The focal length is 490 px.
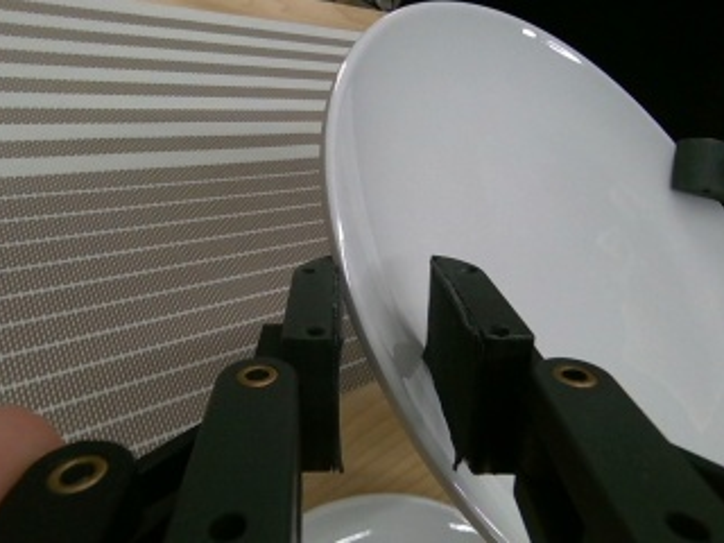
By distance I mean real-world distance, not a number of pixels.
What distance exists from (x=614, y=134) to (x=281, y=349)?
19.5 centimetres

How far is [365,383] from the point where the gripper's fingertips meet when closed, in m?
0.152

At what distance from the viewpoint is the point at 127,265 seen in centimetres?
22.7

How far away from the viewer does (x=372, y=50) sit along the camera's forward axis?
0.510 ft

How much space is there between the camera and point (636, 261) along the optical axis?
0.198 meters

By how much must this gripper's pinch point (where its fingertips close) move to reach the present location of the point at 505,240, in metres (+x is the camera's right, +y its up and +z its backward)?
(0.044, 0.018, -0.058)

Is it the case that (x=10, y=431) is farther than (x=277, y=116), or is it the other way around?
(x=277, y=116)

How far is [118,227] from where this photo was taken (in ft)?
0.769

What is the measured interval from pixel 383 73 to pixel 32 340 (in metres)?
0.170

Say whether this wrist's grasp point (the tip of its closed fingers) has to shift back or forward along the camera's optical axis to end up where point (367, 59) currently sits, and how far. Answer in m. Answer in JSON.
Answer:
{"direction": "forward", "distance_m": 0.038}

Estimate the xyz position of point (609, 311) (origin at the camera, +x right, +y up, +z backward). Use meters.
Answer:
(0.090, -0.014, -0.181)

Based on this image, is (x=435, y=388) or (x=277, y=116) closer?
(x=435, y=388)

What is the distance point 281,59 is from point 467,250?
11.16 inches

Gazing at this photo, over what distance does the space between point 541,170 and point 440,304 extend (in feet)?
0.399

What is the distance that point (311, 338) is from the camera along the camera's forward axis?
0.075 m

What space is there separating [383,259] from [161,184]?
0.603 feet

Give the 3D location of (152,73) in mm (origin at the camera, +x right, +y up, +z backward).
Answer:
(-131, 124, -301)

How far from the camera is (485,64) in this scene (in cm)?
19.2

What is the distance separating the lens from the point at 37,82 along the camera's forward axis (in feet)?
0.839

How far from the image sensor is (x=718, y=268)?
0.695 ft

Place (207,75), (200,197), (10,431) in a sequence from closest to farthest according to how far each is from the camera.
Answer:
(10,431) < (200,197) < (207,75)

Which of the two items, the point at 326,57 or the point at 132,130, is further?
the point at 326,57

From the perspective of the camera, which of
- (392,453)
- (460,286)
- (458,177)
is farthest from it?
(392,453)

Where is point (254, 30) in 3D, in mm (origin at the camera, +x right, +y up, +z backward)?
(-84, 188, -378)

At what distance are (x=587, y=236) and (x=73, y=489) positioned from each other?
0.186 meters

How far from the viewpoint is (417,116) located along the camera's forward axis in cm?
16.8

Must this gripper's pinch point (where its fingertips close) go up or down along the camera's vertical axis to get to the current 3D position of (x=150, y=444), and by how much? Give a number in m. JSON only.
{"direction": "down", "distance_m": 0.062}
